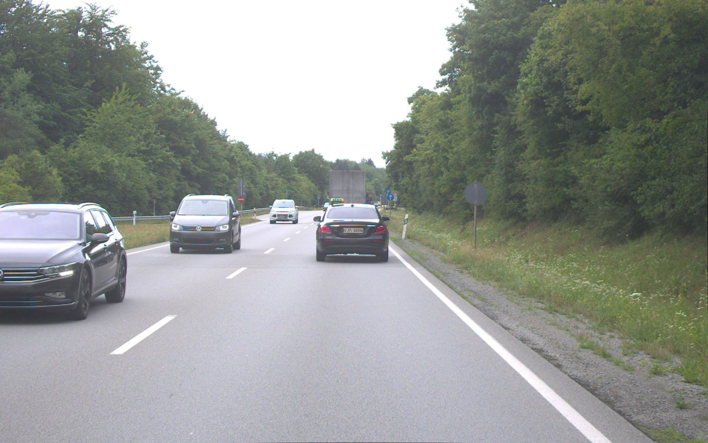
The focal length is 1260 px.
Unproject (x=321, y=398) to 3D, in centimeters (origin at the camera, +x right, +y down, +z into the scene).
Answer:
(-23, 138, 969)

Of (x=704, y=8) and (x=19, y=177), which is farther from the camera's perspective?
(x=19, y=177)

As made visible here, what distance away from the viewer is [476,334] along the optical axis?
14.4 metres

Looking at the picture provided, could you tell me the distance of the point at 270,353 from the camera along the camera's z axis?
40.8 feet

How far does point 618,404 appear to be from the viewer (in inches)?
379

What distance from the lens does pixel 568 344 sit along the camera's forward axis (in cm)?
1380

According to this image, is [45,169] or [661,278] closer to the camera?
[661,278]

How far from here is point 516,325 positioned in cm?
1589

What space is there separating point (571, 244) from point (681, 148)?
1077 cm

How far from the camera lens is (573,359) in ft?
41.1

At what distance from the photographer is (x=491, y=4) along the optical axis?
163 feet

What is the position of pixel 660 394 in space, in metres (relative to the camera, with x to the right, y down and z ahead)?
(2.55, 1.45, 10.41)

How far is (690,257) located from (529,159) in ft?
79.8

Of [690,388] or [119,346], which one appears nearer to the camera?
[690,388]

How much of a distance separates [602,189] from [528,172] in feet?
59.6

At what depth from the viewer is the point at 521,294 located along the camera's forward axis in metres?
21.5

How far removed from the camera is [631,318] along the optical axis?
16.5m

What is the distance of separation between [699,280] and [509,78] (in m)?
26.2

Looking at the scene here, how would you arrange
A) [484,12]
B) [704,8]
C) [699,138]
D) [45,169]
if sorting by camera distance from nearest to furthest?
[704,8]
[699,138]
[484,12]
[45,169]

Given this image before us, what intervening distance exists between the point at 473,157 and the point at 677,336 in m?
52.6

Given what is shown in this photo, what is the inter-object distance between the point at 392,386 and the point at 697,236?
16937 mm

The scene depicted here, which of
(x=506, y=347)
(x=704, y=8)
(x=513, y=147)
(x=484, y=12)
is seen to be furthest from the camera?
(x=513, y=147)

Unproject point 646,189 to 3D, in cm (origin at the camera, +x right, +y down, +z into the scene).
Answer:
(694, -64, 2977)
